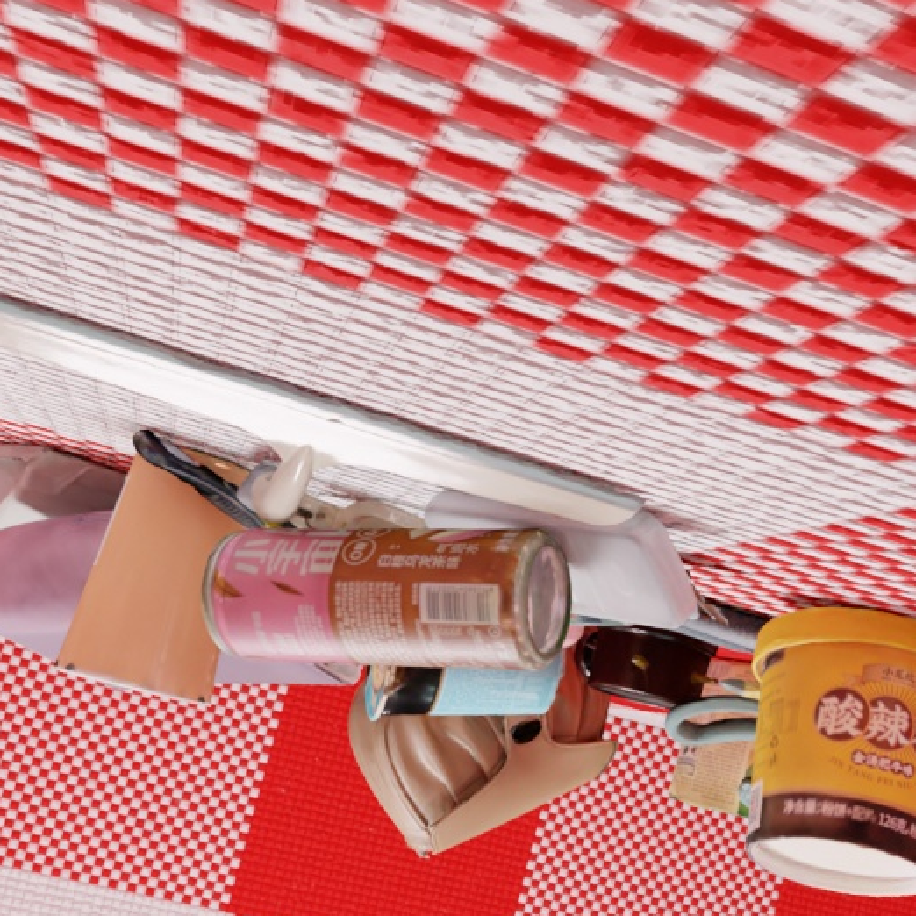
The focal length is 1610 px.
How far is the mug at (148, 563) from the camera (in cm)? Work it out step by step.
Edge pixels: (185, 484), (109, 684)
Actual size parallel to the image plane ~ 10.9 cm
Size in pixels = sqrt((185 - 109)**2 + (684 - 484)**2) = 214 px
Depth = focal length * actual size / size in pixels = 1610 * 10.9 / 214 = 82.0 cm
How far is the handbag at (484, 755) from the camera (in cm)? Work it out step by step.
Edge pixels: (355, 757), (610, 702)
Actual size parallel to the image plane ~ 19.3 cm
Size in pixels = sqrt((610 - 355)**2 + (757 - 702)**2) = 261 px
Depth = focal length * actual size / size in pixels = 1610 * 19.3 / 261 = 119.1 cm
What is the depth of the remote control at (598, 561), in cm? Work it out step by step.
Edge pixels: (427, 525), (677, 551)
Actual size parallel to the image plane ~ 10.8 cm
Size in pixels = sqrt((677 - 427)**2 + (551 - 525)**2) = 251 px
Depth = focal length * actual size / size in pixels = 1610 * 10.8 / 251 = 69.3 cm
